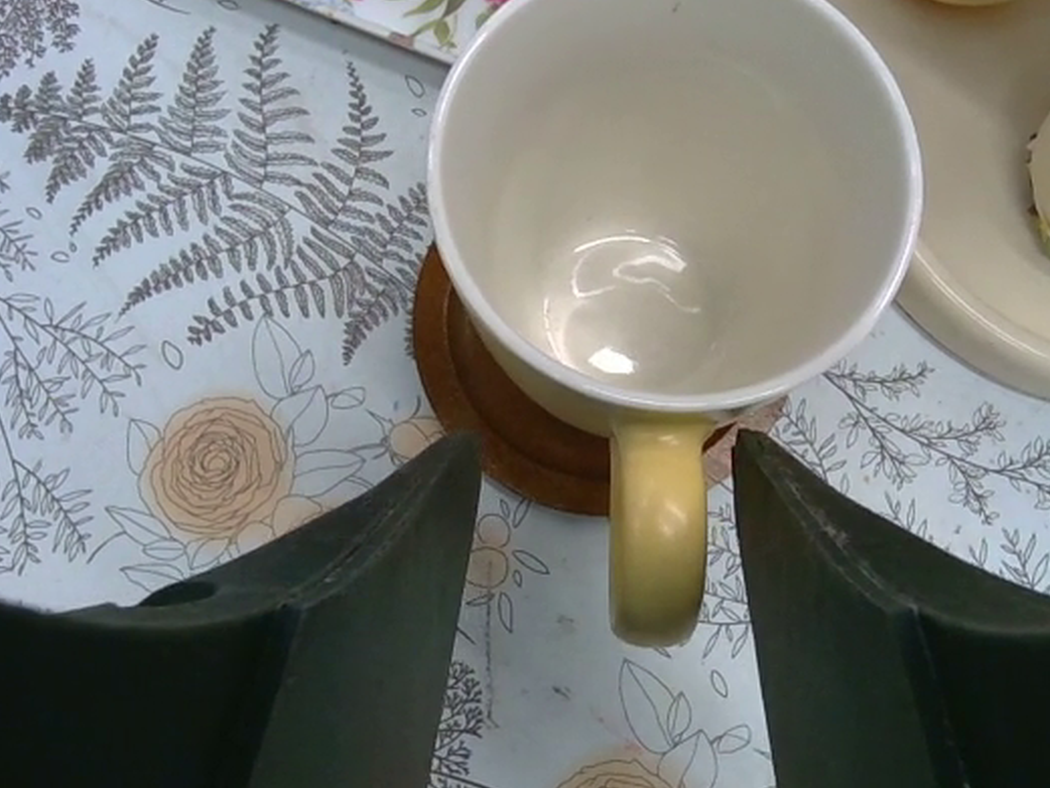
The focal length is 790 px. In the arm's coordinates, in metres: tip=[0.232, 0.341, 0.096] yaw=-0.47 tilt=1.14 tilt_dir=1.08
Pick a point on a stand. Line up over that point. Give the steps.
Stand: at (974, 289)
Where the gripper would land: (604, 451)
Error right in the image ≈ 0.114 m
Error up in the image ≈ 0.059 m
Image right, in the arm's axes = (cos(yaw), sin(yaw)) = (cos(-0.47), sin(-0.47)) = (0.892, -0.453)
Image up, in the arm's axes = (-sin(yaw), cos(yaw)) = (0.453, 0.892)
Move = error right * image right + error up * image up = 0.114 * (0.892, -0.453) + 0.059 * (0.453, 0.892) = (0.128, 0.001) m
New position = tip + move = (0.232, 0.341) + (0.128, 0.001) = (0.360, 0.342) m
Distance to move = sqrt(0.128^2 + 0.001^2) = 0.128 m
Already lined up (within 0.02 m)? 0.128 >= 0.02, so no
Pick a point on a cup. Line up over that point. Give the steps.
Cup: at (672, 182)
Where the gripper would land: (604, 451)
Error right in the image ≈ 0.016 m
Error up in the image ≈ 0.064 m
Image right, in the arm's axes = (cos(yaw), sin(yaw)) = (cos(-0.47), sin(-0.47)) = (0.892, -0.453)
Image up, in the arm's axes = (-sin(yaw), cos(yaw)) = (0.453, 0.892)
Move = error right * image right + error up * image up = 0.016 * (0.892, -0.453) + 0.064 * (0.453, 0.892) = (0.043, 0.050) m
New position = tip + move = (0.232, 0.341) + (0.043, 0.050) = (0.275, 0.391) m
Distance to move = sqrt(0.043^2 + 0.050^2) = 0.066 m
Already lined up (within 0.02 m)? 0.066 >= 0.02, so no
